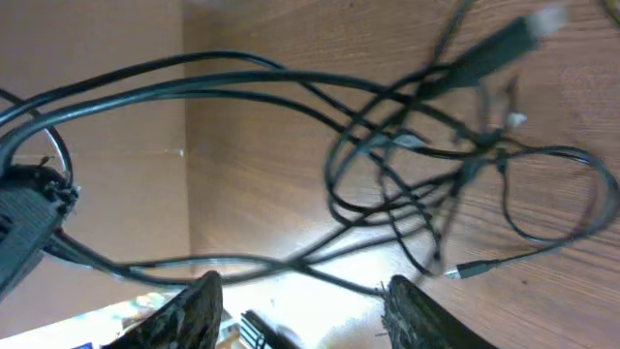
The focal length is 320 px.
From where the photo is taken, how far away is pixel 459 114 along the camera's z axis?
12.32 inches

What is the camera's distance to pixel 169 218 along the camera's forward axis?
2.978 feet

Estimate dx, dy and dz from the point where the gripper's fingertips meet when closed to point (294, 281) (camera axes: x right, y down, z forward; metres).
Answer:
(-0.023, 0.156, 0.461)

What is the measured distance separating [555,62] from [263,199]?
1.583ft

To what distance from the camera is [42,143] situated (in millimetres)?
706

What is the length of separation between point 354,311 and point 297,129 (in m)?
0.289

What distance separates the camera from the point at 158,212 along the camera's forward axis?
0.887 metres

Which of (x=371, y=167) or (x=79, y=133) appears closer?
(x=371, y=167)

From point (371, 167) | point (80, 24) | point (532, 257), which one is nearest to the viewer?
point (532, 257)

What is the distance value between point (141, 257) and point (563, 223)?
934mm

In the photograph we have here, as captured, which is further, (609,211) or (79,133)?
(79,133)

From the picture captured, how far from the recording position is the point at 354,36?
16.04 inches

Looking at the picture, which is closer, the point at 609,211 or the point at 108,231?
the point at 609,211

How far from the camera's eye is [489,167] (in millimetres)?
296

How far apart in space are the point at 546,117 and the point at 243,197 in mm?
541

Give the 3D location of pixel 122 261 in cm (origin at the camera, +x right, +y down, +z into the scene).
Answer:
(-49.9, 23.7, 84.3)

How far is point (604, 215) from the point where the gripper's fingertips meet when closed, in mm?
267

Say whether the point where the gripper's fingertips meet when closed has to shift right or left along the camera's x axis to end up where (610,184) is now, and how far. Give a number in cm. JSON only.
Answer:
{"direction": "right", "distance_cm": 22.7}

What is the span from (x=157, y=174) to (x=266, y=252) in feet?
1.473

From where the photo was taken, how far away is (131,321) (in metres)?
2.288

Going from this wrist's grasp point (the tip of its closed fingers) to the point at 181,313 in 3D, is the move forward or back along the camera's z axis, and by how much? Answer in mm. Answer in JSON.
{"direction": "back", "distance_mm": 28}

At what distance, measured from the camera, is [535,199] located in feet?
0.886

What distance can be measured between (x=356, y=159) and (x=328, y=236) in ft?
0.425

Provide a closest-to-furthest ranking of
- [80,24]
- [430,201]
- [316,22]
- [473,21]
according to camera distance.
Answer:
1. [473,21]
2. [430,201]
3. [316,22]
4. [80,24]

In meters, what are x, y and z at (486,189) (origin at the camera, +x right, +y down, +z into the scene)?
(0.172, 0.015, 0.300)

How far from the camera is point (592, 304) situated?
0.247m

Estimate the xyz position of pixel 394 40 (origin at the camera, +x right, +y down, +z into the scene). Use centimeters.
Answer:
(10.1, -15.4, 36.2)
